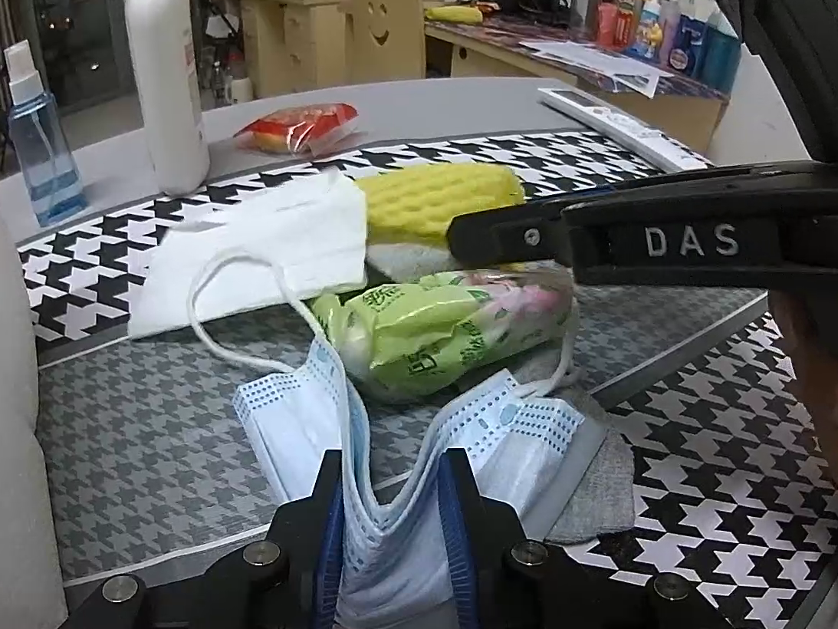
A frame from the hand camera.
Relative to the green packet, is the small blue spray bottle on the left or the right in the image?
left
Identify the direction, left or right, in which the white remote must move to be horizontally centred in the picture.
left
Can you confirm whether the green packet is wider than 0.62in? Yes or no?
Yes.
